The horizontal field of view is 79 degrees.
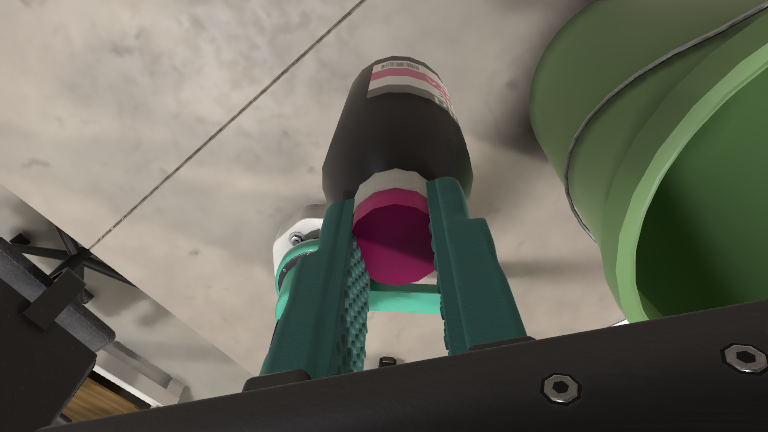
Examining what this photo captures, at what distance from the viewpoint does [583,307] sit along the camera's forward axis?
808mm

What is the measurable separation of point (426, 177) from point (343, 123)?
0.140 feet

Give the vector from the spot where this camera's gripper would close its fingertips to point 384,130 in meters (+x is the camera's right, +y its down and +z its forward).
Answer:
(-0.004, -0.028, 0.001)

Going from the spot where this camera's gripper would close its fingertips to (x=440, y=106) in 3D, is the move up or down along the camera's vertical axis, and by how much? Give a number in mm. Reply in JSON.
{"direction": "up", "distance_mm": 42}

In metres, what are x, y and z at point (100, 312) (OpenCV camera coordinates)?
(-1.230, 0.419, 2.011)

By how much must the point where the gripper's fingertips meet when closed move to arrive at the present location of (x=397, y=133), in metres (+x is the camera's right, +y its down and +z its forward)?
(0.000, -0.027, 0.000)

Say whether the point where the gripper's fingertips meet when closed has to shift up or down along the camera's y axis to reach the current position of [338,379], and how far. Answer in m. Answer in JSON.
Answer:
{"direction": "down", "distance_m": 0.024}

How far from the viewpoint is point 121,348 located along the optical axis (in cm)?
211.4

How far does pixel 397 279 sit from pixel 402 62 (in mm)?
126

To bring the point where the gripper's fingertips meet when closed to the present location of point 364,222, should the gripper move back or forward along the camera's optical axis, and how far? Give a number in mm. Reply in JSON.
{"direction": "back", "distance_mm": 23}

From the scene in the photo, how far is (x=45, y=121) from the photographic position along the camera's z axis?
0.659 meters

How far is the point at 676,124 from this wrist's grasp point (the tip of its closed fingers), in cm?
22.3

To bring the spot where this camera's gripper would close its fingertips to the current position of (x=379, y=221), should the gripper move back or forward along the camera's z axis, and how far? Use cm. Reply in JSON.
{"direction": "back", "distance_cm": 2.3}

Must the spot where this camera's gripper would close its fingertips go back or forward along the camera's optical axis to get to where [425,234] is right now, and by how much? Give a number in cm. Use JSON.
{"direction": "back", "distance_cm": 2.1}

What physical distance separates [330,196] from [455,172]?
46 millimetres

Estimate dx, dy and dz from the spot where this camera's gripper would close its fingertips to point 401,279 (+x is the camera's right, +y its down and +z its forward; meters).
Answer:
(0.001, 0.019, -0.013)

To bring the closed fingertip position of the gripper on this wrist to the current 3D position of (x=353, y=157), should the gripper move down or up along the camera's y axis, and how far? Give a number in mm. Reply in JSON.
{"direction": "up", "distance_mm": 19}

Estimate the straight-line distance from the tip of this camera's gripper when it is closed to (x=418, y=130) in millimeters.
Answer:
29

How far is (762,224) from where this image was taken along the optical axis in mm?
506

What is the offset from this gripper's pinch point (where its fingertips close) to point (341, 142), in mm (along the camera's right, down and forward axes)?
(-19, -25, 8)
